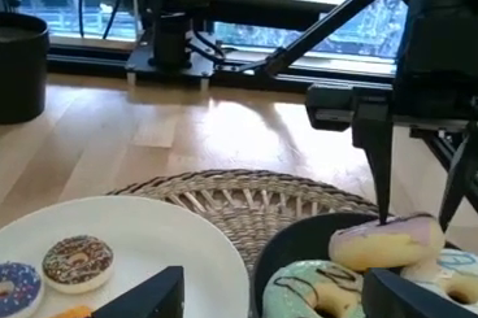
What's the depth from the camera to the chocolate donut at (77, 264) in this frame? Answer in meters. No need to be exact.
0.28
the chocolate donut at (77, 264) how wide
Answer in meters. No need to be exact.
0.04
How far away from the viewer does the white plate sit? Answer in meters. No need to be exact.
0.33
